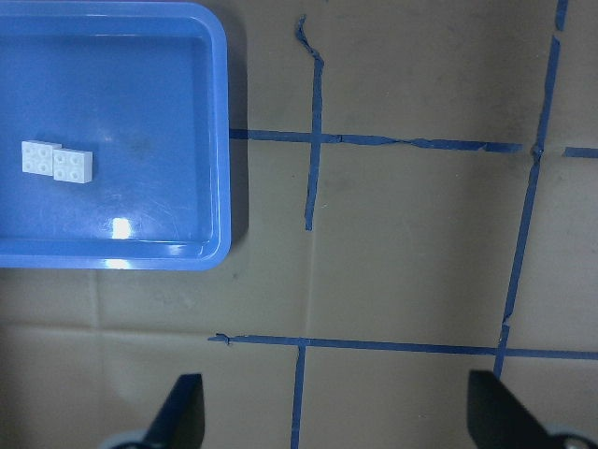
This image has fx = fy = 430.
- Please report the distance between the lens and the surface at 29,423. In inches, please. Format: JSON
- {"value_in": 21.7}
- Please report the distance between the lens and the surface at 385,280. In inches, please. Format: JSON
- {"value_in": 19.6}
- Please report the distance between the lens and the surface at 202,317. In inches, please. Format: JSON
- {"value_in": 20.2}
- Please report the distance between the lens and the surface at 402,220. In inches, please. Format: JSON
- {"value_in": 18.9}
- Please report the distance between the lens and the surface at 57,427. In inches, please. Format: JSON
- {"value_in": 21.8}
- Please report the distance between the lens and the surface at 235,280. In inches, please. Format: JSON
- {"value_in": 19.7}
